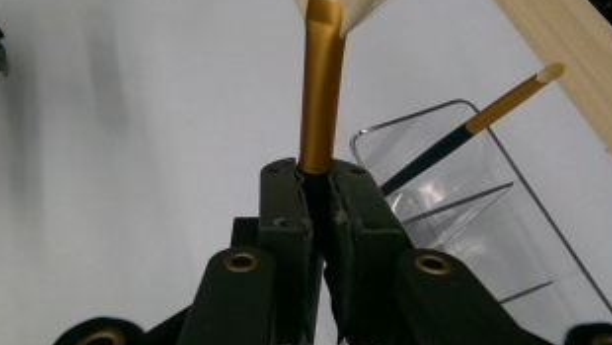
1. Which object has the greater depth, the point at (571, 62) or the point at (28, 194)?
the point at (571, 62)
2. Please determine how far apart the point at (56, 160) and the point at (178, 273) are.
approximately 12.6 centimetres
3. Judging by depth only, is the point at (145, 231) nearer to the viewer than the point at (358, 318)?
no
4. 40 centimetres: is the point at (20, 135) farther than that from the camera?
no
